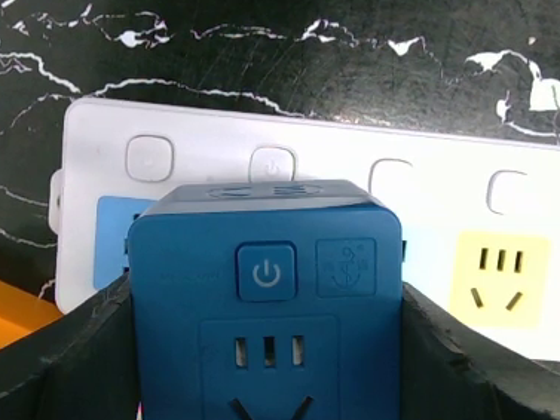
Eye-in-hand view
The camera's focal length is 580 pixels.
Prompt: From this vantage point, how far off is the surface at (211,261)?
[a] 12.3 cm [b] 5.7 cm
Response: a

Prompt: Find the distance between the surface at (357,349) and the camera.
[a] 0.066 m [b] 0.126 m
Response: b

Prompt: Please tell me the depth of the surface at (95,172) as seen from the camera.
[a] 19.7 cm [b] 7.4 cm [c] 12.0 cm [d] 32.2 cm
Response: a

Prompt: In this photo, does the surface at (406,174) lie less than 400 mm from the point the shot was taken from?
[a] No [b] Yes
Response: b

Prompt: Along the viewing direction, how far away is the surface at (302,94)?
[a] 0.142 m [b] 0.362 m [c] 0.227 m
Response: c

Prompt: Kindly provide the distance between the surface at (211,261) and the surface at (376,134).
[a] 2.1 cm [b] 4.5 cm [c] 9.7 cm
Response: c

